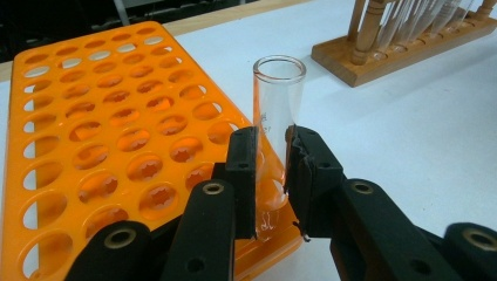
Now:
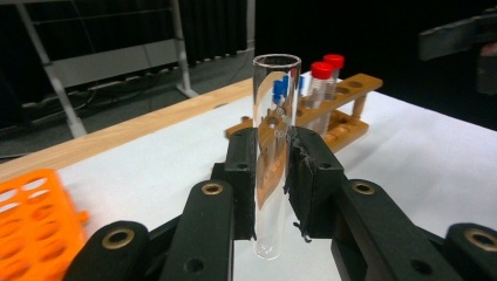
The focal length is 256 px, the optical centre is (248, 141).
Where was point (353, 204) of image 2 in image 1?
on the gripper
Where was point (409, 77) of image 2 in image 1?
out of view
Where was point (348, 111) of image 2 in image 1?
[466, 12]
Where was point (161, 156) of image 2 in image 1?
[251, 38]
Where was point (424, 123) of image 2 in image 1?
out of view
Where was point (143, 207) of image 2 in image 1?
[242, 76]
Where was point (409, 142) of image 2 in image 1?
out of view
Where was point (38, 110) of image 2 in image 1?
hidden
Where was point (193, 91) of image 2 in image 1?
hidden
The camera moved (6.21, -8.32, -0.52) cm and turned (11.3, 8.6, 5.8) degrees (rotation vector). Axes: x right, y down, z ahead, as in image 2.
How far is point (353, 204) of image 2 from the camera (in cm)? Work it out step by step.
Match in image 1: it moves with the camera, so can't triangulate
Depth by eye ≈ 5.7 cm
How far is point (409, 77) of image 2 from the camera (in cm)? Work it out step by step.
Match in image 1: out of view, so can't triangulate
Depth by eye ≈ 90.0 cm
